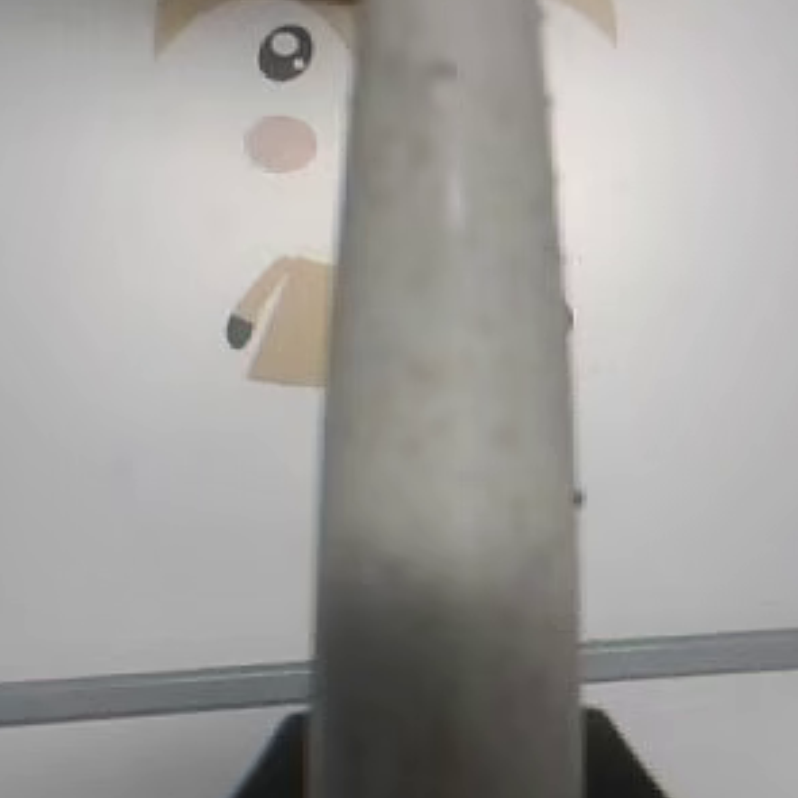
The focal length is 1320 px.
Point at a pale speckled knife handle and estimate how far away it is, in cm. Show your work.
Pixel: (447, 737)
Edges: (320, 558), (574, 558)
Size in pixels = 574 - 320 = 254 px
Actual size ≈ 1.7 cm
Distance from the camera = focal length × actual size / size in pixels = 1320 × 1.7 / 254 = 8.8 cm
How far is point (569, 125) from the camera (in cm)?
26.2
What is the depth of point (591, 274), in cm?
26.5
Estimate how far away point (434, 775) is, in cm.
8.3
